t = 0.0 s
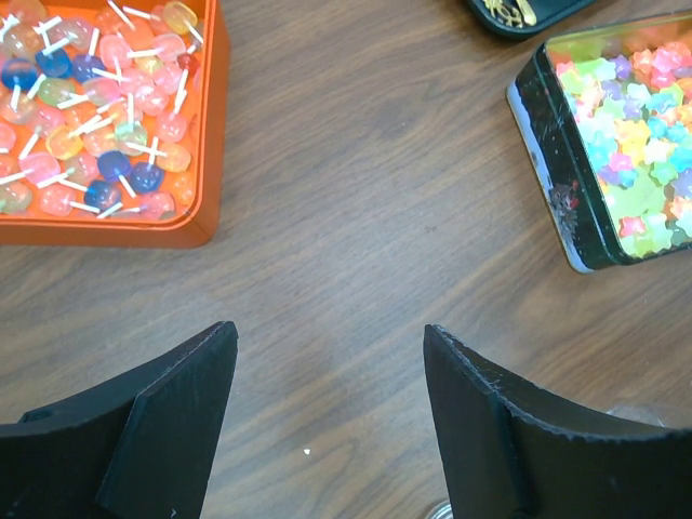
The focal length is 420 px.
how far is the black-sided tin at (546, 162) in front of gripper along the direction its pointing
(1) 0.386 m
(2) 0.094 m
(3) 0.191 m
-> (3)
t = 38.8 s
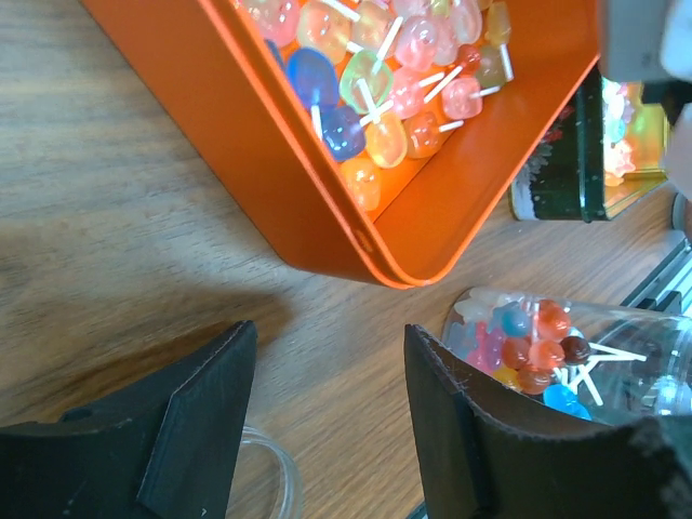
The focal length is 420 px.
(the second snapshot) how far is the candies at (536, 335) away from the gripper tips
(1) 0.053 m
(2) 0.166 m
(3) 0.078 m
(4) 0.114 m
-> (4)
